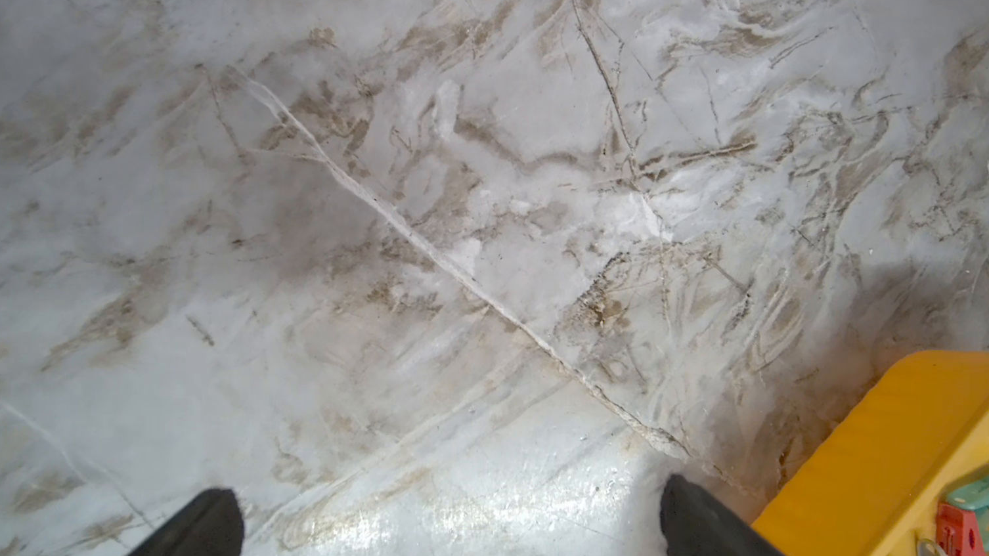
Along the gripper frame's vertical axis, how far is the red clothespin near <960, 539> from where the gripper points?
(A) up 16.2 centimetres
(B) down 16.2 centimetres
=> B
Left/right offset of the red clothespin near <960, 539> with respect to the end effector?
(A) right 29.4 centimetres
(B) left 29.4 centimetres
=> A
